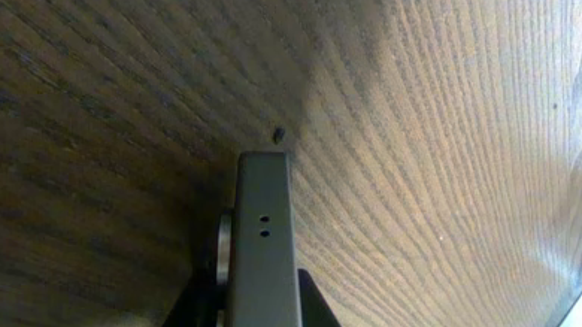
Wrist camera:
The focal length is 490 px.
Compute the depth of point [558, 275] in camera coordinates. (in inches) 16.6 in
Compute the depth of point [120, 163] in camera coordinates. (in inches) 2.8 in
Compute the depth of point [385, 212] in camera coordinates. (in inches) 5.6 in
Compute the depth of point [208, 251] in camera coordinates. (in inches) 3.8 in
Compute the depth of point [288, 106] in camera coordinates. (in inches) 3.6 in
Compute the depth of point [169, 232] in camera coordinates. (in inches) 3.4 in
